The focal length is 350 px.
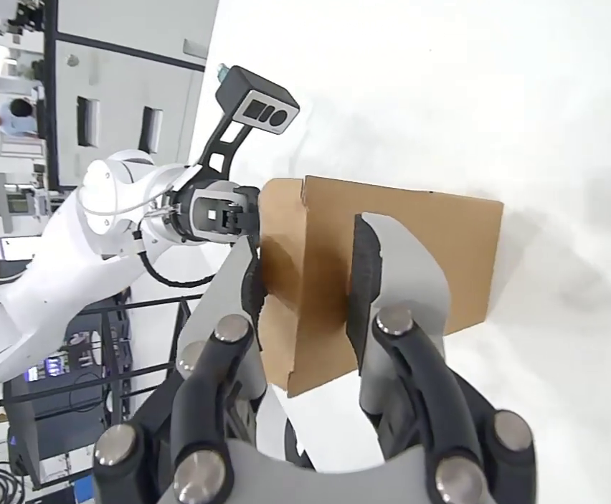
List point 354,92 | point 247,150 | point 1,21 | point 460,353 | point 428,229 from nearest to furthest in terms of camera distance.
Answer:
1. point 428,229
2. point 460,353
3. point 354,92
4. point 247,150
5. point 1,21

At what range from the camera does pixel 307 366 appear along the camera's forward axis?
0.406ft

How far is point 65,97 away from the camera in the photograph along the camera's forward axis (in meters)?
0.749

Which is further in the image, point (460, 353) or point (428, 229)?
point (460, 353)

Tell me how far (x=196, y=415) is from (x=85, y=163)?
3.233ft

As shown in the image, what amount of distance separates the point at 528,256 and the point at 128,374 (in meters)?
1.554

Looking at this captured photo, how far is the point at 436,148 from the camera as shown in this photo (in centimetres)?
25.0

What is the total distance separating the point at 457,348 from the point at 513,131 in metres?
0.156

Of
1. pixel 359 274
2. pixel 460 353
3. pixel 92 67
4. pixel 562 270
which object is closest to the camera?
pixel 359 274

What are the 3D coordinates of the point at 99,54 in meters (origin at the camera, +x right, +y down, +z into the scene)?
(-0.425, -0.404, 0.722)

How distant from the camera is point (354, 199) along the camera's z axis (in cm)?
12.3

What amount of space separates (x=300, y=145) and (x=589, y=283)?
0.307 m

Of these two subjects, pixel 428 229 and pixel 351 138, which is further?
pixel 351 138

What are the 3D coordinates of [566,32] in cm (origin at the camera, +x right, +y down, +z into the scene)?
(14.5, -12.4, 17.1)

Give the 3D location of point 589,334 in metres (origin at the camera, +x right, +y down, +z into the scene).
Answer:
(0.157, 0.046, 0.175)

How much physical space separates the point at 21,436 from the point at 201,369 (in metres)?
1.707

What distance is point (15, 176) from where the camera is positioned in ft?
15.010

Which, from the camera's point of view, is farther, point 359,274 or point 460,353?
point 460,353

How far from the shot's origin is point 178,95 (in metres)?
0.844

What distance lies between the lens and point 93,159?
0.875 metres

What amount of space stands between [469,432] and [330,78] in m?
0.348

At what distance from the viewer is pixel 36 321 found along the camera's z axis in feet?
1.461

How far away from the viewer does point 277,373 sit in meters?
0.126
